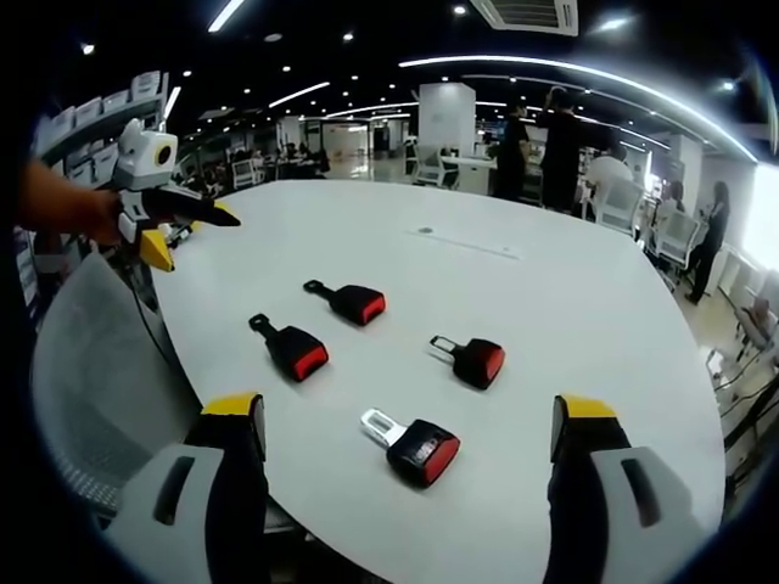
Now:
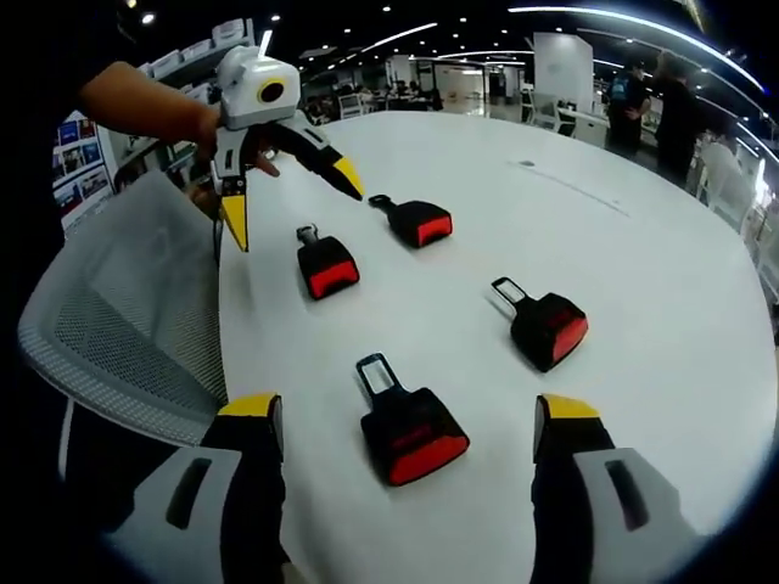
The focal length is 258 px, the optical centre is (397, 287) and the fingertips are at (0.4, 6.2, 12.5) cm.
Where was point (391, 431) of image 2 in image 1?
[411, 448]
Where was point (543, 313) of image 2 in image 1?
[473, 353]
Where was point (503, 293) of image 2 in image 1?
[439, 347]
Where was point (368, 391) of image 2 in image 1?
[377, 435]
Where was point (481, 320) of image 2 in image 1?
[428, 368]
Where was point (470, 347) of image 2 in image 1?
[429, 387]
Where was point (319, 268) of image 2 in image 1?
[296, 356]
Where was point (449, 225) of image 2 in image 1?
[383, 303]
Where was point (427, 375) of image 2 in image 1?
[411, 412]
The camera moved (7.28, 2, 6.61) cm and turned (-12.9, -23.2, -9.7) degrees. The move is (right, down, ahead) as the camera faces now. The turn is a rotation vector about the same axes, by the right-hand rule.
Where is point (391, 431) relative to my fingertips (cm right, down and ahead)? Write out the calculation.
In image 1: (411, 448)
Lens distortion: noticeable, but triangulation still works here
Without the rotation = (411, 448) rotated by (12.9, 23.2, 9.7) degrees = (493, 394)
Parallax in x = 493 - 391 = 102 px
Pixels from centre = 493 - 397 = 96 px
Depth = (focal length × move right - pixels from centre × move ahead) / parallax = (258 × 7.28 - 96 × 6.61) / 102 = (1878.24 - 634.56) / 102 = 1243.68 / 102 = 12.2 cm
Right of the camera ≈ -0.3 cm
Down from the camera ≈ 7.7 cm
Offset = (right, down, depth) - fingertips = (-0.3, 7.7, 12.2) - (0.4, 6.2, 12.5) = (-0.7, 1.5, -0.3) cm
Between the fingers? maybe
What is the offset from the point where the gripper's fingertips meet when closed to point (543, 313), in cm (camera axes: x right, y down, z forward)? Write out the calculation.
In image 1: (473, 353)
Lens distortion: too large to triangulate
Estimated depth ≈ 16.8 cm
Right of the camera ≈ 10.7 cm
Down from the camera ≈ 1.9 cm
Offset = (right, down, depth) - fingertips = (10.7, 1.9, 16.8) - (0.4, 6.2, 12.5) = (10.3, -4.3, 4.3) cm
Between the fingers? no
